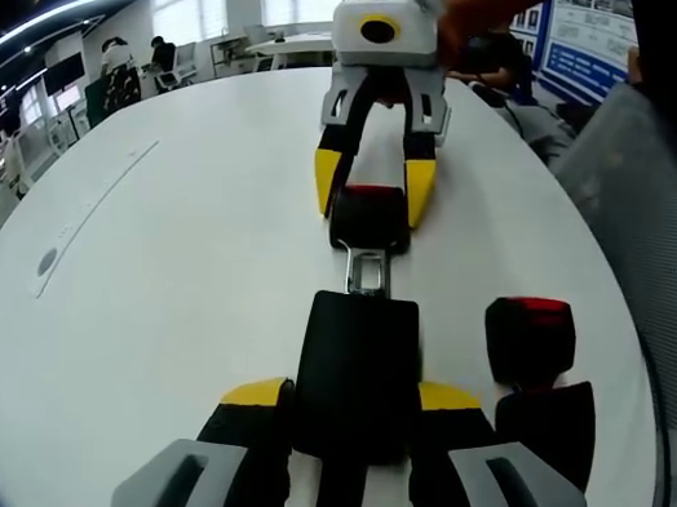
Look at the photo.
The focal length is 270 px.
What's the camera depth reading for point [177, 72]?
243 centimeters.
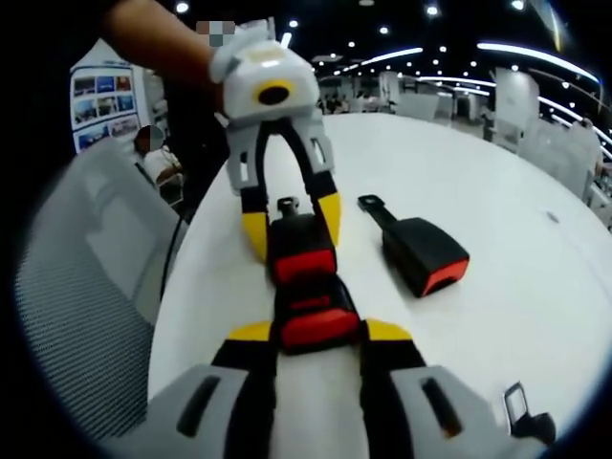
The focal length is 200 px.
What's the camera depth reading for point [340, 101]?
420 centimeters.
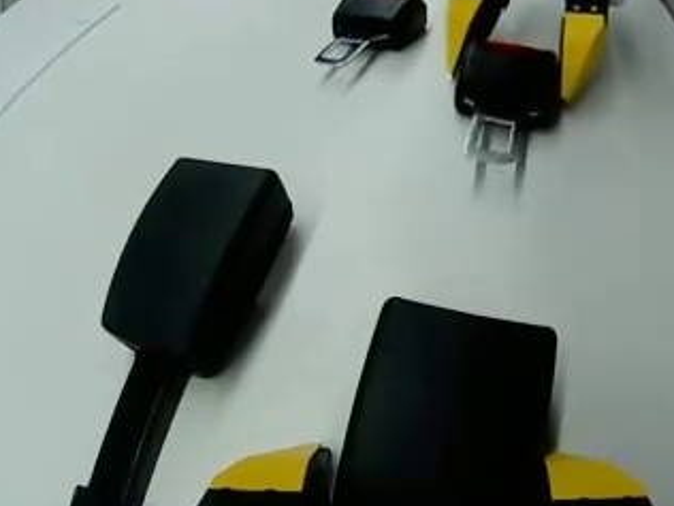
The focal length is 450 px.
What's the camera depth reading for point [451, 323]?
11 centimeters.
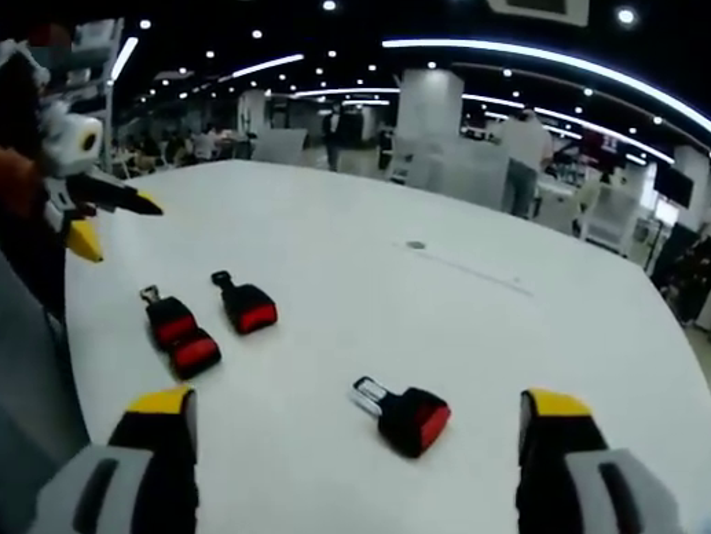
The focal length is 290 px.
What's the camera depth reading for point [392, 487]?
17 centimeters.
